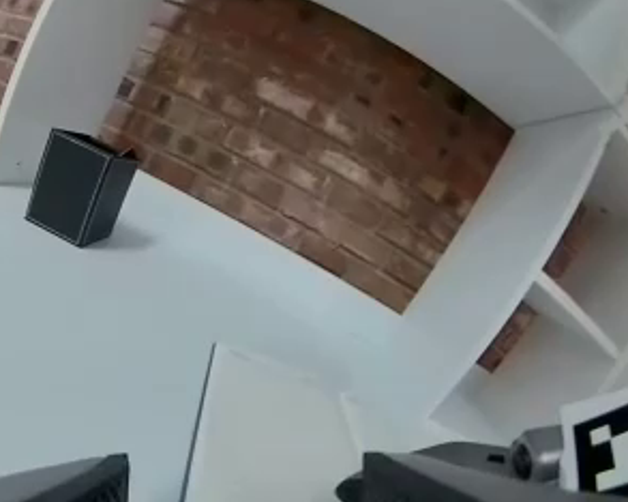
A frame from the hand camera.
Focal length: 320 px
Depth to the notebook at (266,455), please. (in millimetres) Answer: 204 millimeters.
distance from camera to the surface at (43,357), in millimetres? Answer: 165 millimeters.
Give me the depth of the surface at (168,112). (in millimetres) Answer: 617 millimeters.
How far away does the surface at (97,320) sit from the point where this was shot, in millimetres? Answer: 236 millimeters.
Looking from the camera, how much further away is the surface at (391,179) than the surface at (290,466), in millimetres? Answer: 461 millimeters.
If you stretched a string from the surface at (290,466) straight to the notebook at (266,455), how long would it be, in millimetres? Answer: 20 millimeters.
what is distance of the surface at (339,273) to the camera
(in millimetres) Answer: 693 millimeters.
